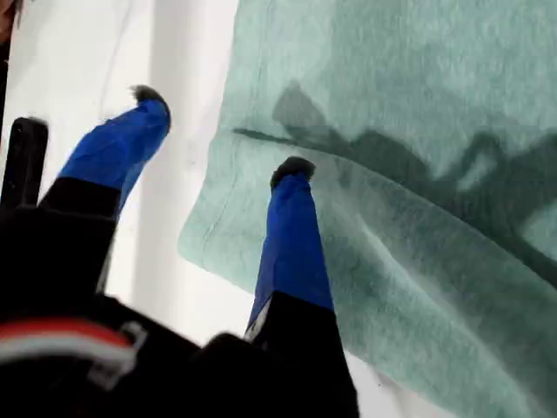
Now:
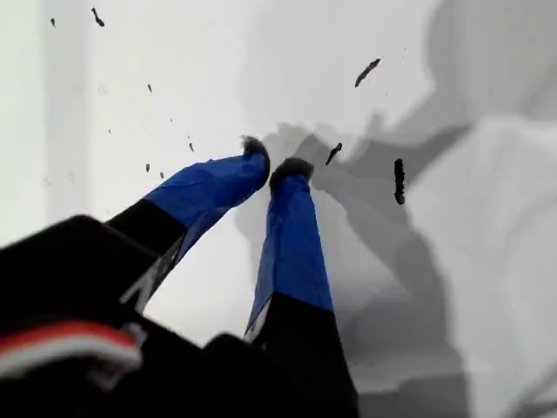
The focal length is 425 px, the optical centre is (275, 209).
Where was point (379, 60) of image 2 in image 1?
out of view
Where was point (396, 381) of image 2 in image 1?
out of view
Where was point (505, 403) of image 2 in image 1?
out of view
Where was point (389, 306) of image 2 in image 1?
out of view
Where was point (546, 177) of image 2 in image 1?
out of view
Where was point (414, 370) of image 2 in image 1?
out of view
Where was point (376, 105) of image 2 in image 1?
out of view
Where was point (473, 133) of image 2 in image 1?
out of view
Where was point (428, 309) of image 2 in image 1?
out of view
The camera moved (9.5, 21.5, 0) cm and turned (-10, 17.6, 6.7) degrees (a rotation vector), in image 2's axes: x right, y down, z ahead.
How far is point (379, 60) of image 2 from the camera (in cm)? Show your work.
Same point in image 1: out of view, so can't triangulate
Estimated depth ≈ 16.0 cm
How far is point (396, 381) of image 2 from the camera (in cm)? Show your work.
Same point in image 1: out of view, so can't triangulate
Estimated depth ≈ 19.1 cm
